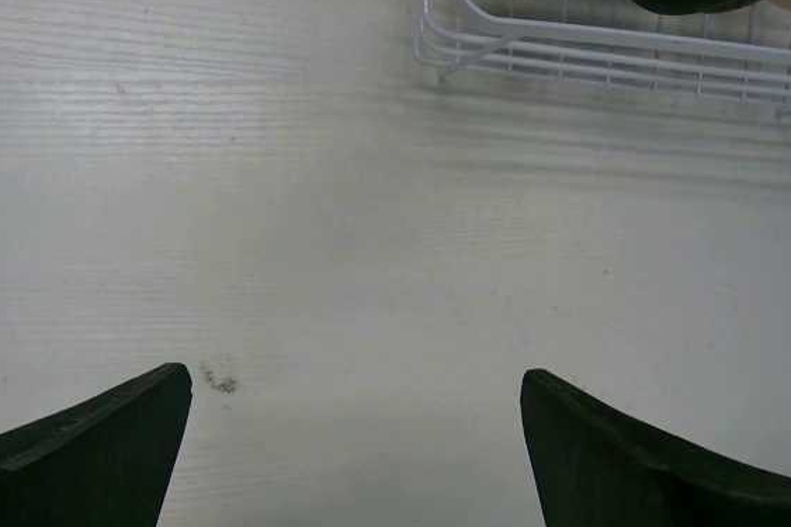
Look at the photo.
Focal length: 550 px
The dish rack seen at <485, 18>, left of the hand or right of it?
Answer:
Right
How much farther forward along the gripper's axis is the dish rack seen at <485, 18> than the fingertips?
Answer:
About 11.9 centimetres
